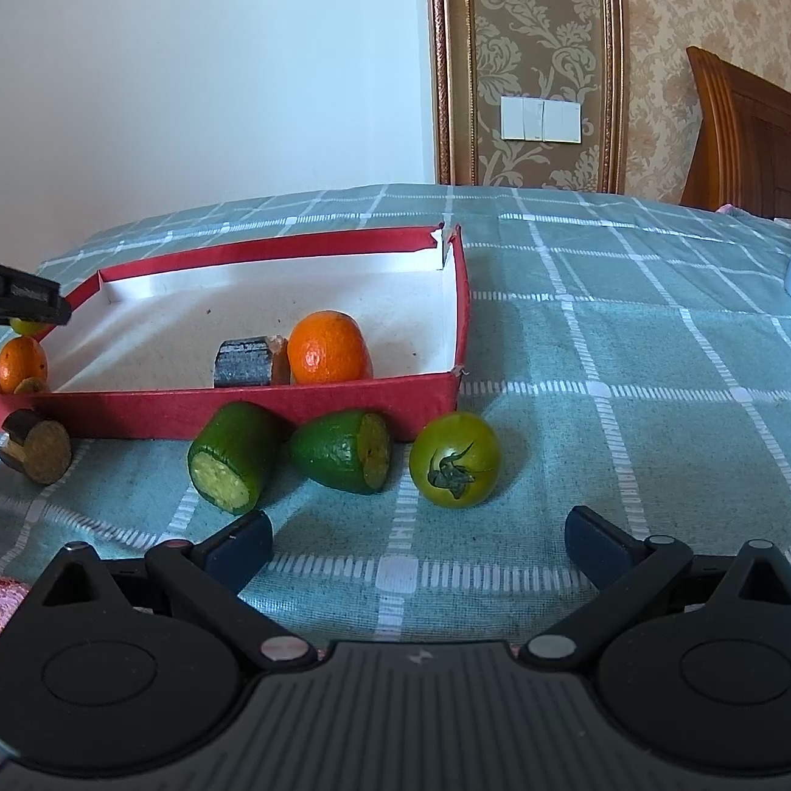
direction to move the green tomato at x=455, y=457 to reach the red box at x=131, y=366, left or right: left
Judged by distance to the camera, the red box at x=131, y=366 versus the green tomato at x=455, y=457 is farther.
